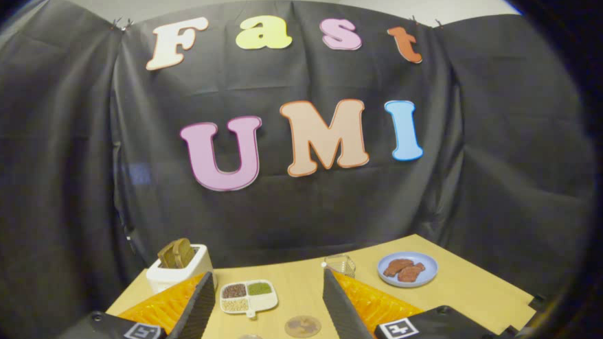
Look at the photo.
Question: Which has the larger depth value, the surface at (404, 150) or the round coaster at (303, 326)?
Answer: The surface at (404, 150)

